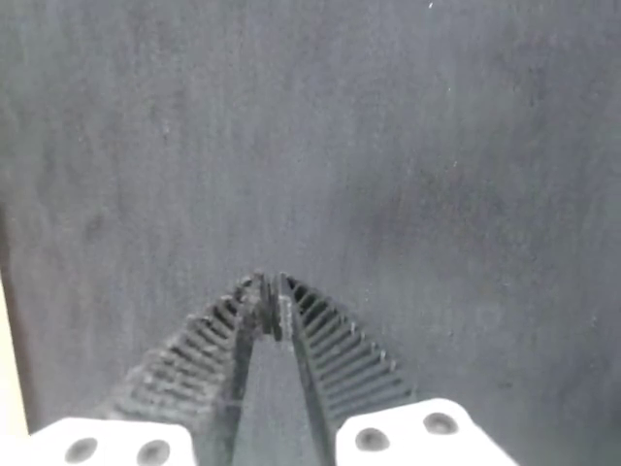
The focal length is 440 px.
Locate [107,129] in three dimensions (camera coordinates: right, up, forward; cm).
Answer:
(-7.6, 3.7, 17.0)

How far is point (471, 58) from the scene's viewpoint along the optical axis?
17.1 cm

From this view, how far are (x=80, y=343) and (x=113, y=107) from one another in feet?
0.308

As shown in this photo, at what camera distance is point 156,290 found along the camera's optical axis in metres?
0.176

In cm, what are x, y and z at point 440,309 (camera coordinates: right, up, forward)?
(5.5, -3.4, 17.9)

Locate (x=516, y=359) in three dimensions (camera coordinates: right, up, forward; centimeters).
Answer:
(8.7, -5.5, 18.1)

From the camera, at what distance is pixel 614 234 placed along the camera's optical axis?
7.01 inches

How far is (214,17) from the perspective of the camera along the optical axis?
16.8 centimetres

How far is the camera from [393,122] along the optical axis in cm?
17.2

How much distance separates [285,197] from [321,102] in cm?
3.9

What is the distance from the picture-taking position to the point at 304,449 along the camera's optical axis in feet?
0.597

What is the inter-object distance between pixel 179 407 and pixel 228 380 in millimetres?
11

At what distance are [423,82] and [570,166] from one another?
6.7 centimetres

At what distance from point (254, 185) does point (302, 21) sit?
65 mm

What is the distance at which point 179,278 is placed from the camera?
6.91 inches

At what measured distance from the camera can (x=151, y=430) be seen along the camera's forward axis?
7.5cm

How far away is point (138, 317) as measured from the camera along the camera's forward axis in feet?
0.579

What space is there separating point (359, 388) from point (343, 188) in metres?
0.099
